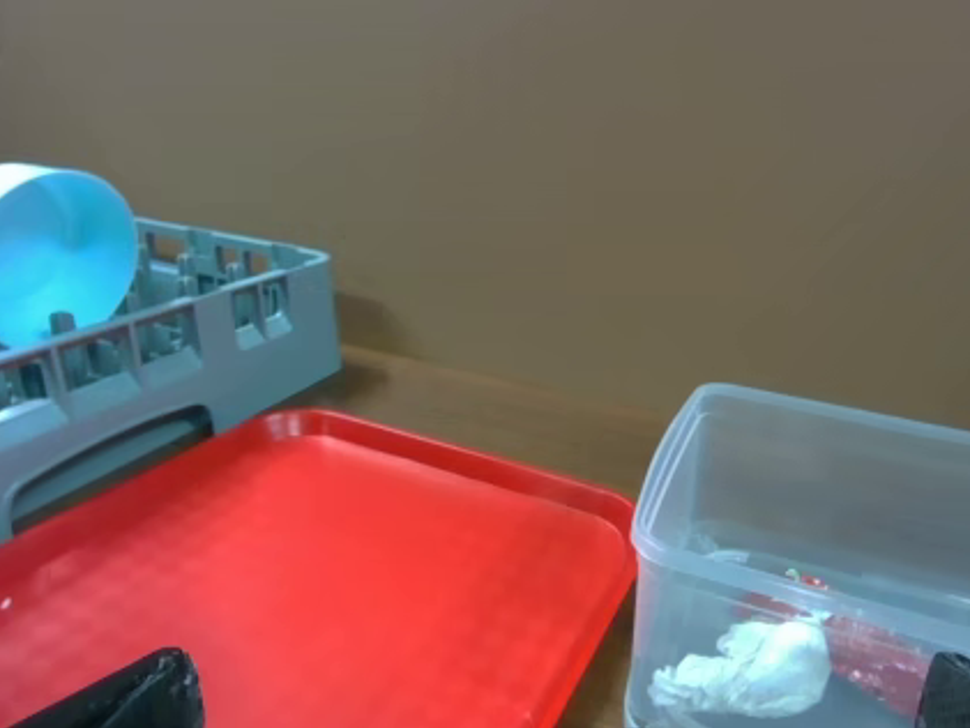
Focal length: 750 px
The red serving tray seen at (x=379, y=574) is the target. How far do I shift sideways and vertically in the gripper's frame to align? 99mm to the left, 175mm down
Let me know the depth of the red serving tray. 401mm
